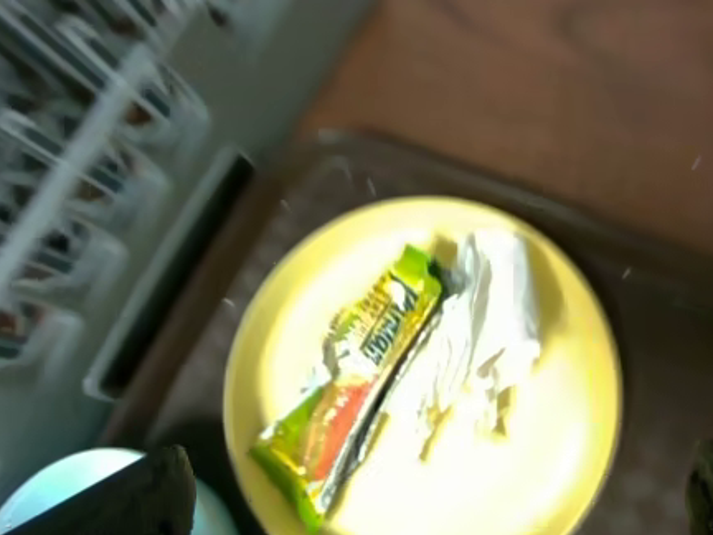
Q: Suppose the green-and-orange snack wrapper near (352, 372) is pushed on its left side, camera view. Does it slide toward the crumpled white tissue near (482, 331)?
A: yes
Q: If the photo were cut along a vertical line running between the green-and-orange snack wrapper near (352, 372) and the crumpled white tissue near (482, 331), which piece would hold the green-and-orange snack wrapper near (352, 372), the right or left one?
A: left
